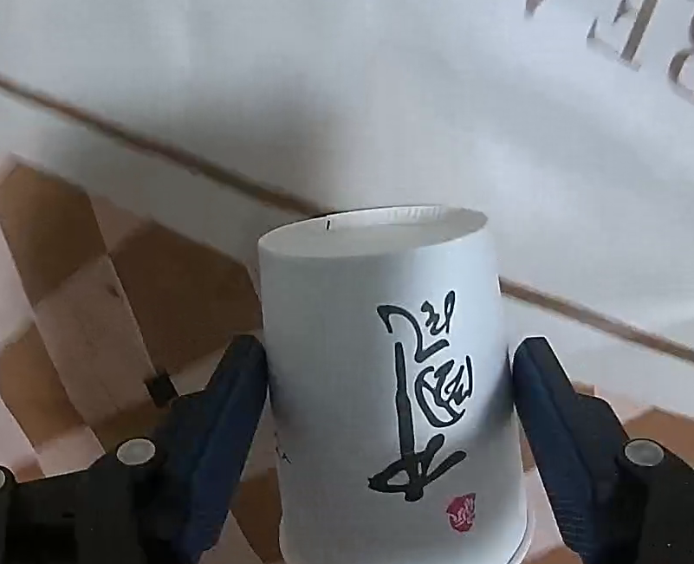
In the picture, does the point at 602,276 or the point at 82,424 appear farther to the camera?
the point at 82,424

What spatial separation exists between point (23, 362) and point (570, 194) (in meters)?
0.214

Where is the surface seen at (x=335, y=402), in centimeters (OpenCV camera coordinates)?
(-0.2, 2.2, 9.7)

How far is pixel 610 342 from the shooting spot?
0.159 meters

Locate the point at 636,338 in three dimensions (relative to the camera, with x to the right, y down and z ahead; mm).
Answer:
(94, 21, 157)

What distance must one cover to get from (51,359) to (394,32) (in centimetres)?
17.4

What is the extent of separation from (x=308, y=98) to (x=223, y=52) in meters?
0.029

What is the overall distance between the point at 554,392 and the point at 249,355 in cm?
6.1

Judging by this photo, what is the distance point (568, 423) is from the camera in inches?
3.41

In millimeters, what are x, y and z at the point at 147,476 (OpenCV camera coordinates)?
(-32, 32, 78)

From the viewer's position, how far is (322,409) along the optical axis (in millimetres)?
98

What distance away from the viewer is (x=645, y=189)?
140 mm

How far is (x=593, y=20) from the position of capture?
125mm

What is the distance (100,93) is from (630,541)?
17.8 cm

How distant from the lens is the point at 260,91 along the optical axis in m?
0.145

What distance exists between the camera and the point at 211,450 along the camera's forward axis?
3.42 inches

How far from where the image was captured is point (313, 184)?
6.00 inches

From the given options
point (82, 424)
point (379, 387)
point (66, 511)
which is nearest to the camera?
point (66, 511)

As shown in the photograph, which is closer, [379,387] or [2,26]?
[379,387]

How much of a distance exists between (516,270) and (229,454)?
101 millimetres

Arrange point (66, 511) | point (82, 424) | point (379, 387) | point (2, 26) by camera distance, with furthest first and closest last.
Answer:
1. point (82, 424)
2. point (2, 26)
3. point (379, 387)
4. point (66, 511)

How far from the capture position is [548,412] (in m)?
0.092
